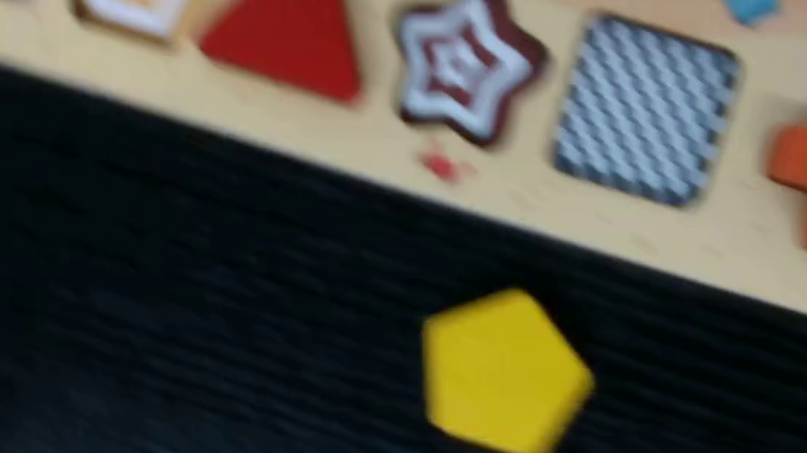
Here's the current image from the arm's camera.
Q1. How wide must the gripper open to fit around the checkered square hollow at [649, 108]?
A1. 34 mm

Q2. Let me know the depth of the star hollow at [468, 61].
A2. 189 mm

